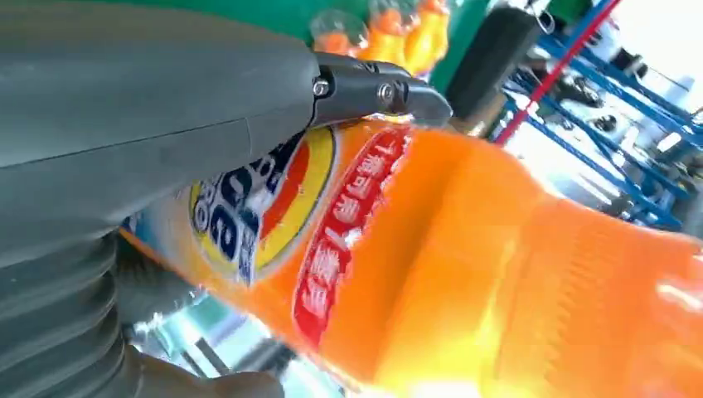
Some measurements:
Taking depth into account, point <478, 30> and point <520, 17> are 3.8 in apart.
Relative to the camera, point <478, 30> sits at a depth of 30.0 in.
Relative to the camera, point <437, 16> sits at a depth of 18.7 in.
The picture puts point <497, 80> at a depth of 31.8 in.
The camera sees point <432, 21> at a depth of 18.5 in.
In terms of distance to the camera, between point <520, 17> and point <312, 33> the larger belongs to point <520, 17>.
